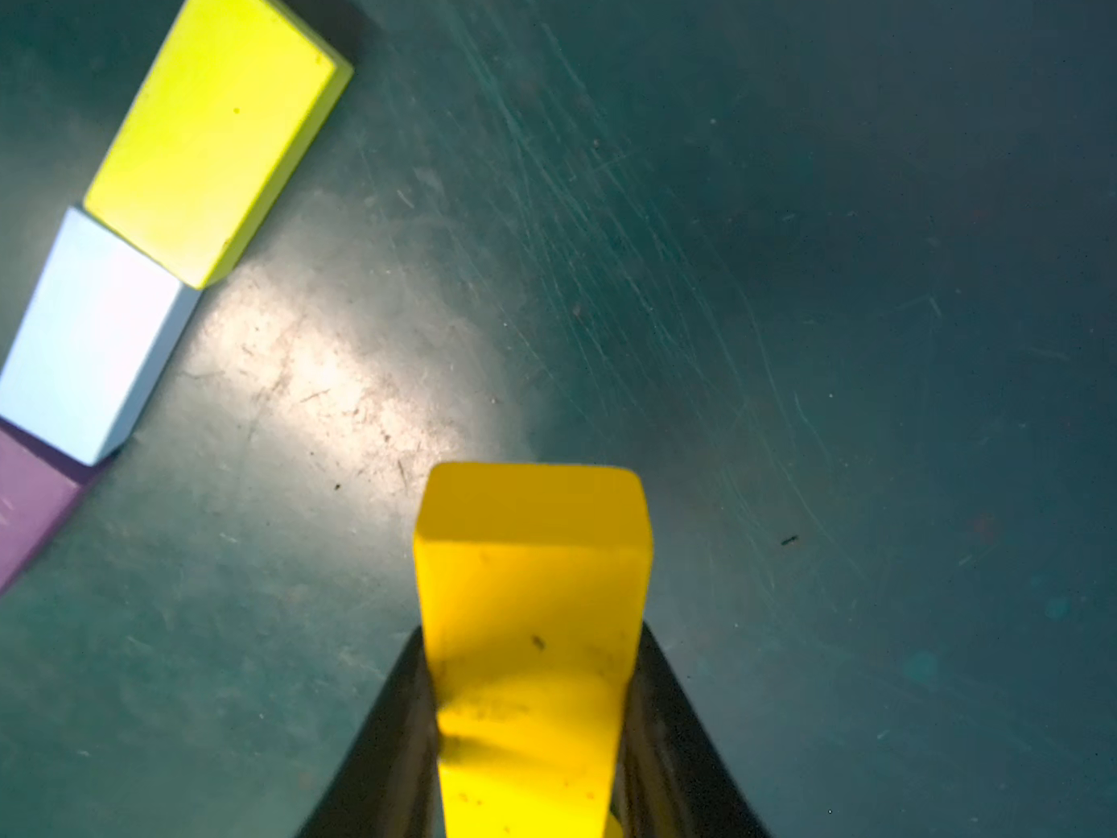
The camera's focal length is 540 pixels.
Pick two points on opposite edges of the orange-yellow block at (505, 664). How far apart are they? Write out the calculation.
Actual span: about 2.9 cm
Endpoints: (429, 664), (633, 664)
Span in the image = 633 - 429 = 204 px
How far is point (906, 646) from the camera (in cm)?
18.5
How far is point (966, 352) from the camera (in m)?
0.150
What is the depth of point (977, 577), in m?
0.175
